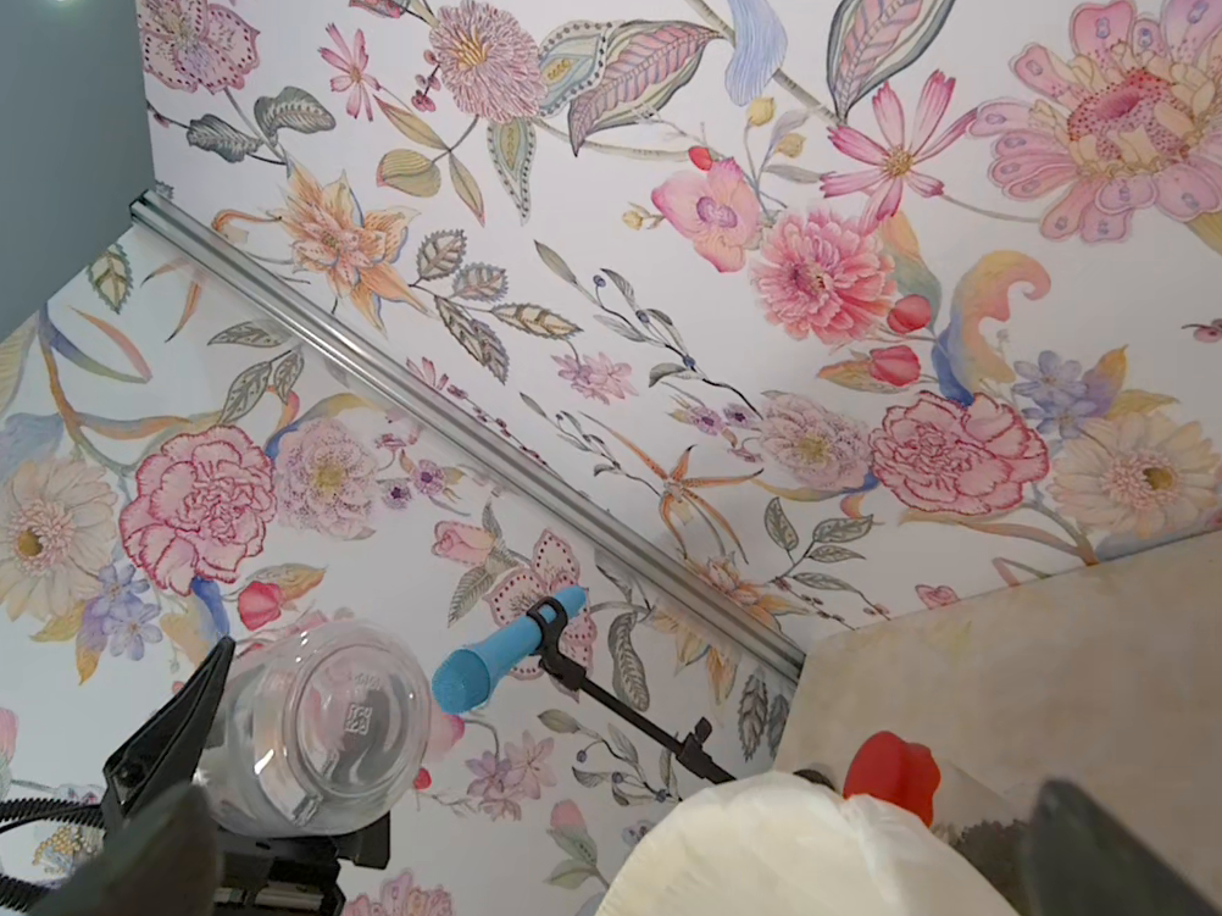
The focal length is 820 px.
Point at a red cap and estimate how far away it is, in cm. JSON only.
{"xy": [894, 770], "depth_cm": 53.7}
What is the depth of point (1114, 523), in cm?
63.5
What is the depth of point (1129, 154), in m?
0.442
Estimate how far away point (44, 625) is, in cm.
78.1
